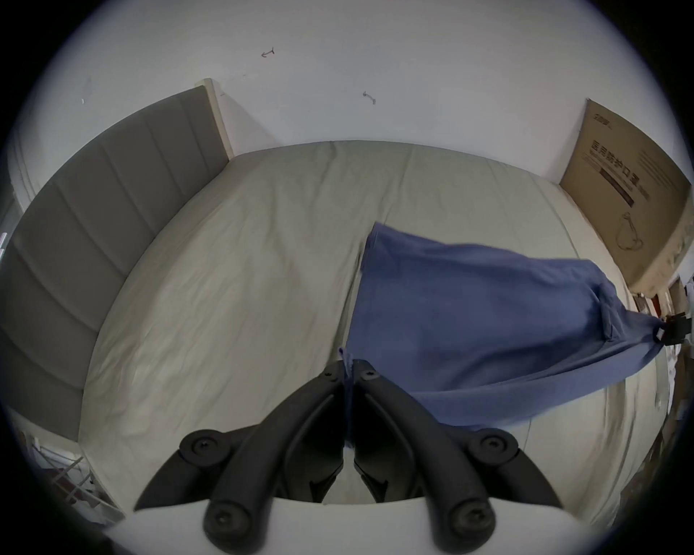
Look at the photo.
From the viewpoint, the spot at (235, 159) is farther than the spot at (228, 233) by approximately 30 cm.
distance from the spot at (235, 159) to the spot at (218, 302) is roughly 69 cm
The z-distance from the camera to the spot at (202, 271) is 30 cm.
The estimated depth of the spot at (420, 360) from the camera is 20 cm.
